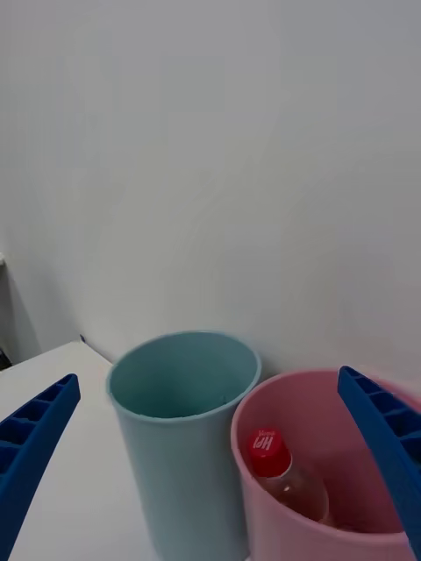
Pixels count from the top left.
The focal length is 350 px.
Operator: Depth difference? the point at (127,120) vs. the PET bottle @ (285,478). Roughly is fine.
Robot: About 21 cm
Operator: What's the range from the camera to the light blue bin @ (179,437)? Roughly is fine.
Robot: About 30 cm
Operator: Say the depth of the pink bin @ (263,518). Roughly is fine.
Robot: About 24 cm
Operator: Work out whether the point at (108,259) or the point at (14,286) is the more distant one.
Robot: The point at (14,286)
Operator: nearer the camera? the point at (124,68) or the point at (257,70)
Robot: The point at (257,70)
